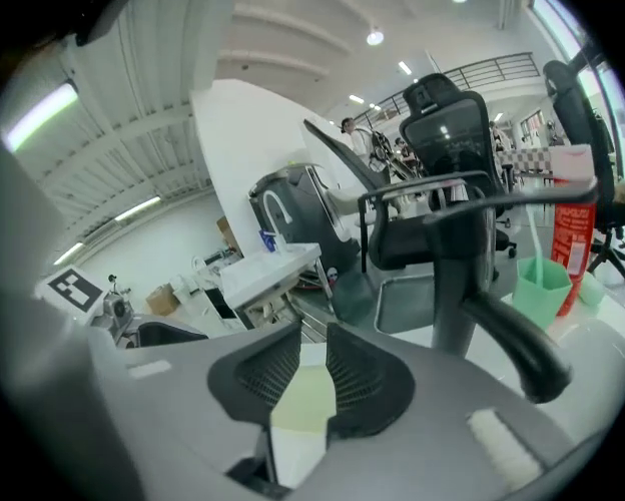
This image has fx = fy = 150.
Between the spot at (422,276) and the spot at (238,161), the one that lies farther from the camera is the spot at (238,161).
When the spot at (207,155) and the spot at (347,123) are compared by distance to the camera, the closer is the spot at (207,155).
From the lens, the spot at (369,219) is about 3.7 feet away.
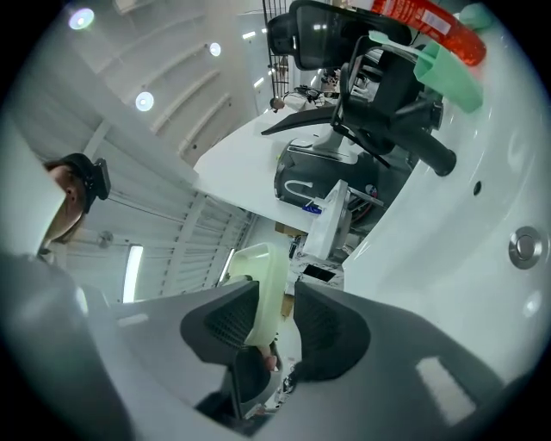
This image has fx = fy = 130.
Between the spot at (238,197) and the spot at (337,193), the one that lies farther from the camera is the spot at (238,197).
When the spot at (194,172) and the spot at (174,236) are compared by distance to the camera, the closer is the spot at (194,172).
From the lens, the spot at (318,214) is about 4.0 feet away.
